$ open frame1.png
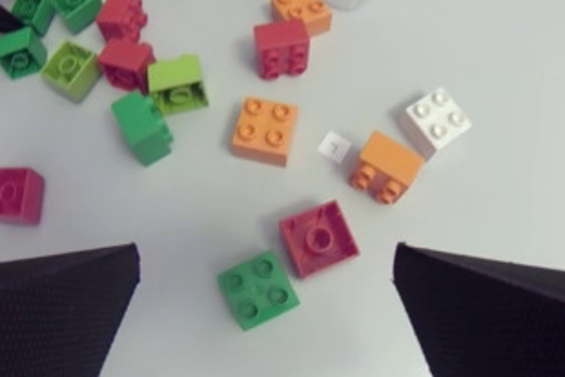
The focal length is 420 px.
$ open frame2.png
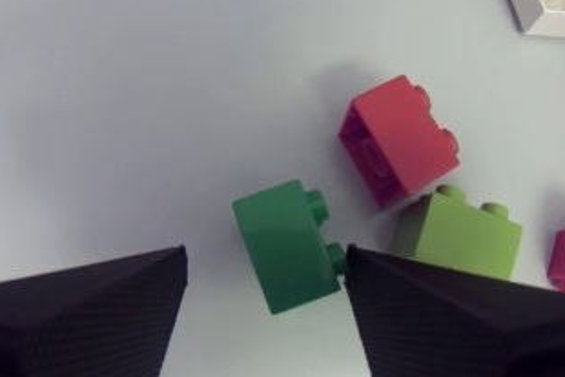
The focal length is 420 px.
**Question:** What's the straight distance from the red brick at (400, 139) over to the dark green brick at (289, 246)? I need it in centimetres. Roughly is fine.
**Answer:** 4 centimetres.

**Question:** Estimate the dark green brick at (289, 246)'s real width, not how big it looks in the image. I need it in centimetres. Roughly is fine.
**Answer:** 2 centimetres.

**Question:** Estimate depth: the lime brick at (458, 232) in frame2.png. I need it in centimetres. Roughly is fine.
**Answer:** 10 centimetres.

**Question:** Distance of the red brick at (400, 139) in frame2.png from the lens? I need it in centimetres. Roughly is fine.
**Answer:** 11 centimetres.

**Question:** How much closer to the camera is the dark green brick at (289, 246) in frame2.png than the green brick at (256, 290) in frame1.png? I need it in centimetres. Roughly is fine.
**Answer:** 8 centimetres.

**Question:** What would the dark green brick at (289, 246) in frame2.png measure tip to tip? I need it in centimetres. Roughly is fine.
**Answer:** 3 centimetres.

